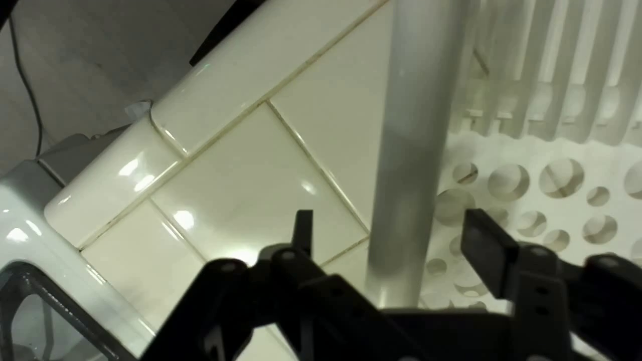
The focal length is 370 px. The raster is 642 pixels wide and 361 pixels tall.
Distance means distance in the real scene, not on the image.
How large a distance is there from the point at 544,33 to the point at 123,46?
1334 millimetres

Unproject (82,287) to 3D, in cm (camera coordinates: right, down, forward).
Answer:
(-19.4, 8.4, 29.7)

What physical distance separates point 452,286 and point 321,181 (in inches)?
4.36

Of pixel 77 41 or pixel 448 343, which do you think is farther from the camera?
pixel 77 41

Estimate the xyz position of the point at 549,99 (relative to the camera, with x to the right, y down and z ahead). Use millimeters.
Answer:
(118, -44, 192)

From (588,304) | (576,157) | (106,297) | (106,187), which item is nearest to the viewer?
(588,304)

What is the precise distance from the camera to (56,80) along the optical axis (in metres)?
1.283

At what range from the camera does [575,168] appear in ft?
0.693

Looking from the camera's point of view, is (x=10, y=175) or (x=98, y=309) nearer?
(x=10, y=175)

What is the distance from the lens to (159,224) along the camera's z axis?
0.264 metres

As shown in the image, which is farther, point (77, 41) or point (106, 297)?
point (77, 41)

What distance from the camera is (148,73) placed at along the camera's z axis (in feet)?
4.049

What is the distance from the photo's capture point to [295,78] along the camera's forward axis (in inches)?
8.66

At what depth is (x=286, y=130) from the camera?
9.05 inches

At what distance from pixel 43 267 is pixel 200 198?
15.8 cm

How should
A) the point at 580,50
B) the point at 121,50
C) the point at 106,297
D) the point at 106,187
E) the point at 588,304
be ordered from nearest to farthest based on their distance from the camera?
the point at 588,304, the point at 580,50, the point at 106,187, the point at 106,297, the point at 121,50

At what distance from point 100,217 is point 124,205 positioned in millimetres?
24

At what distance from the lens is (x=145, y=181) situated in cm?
25.5

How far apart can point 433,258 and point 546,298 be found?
14.9 cm

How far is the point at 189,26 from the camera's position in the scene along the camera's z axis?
115.6cm

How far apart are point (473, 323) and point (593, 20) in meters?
0.168

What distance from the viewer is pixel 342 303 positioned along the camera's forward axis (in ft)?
0.295

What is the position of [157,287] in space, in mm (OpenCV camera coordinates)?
(-127, 80, 283)
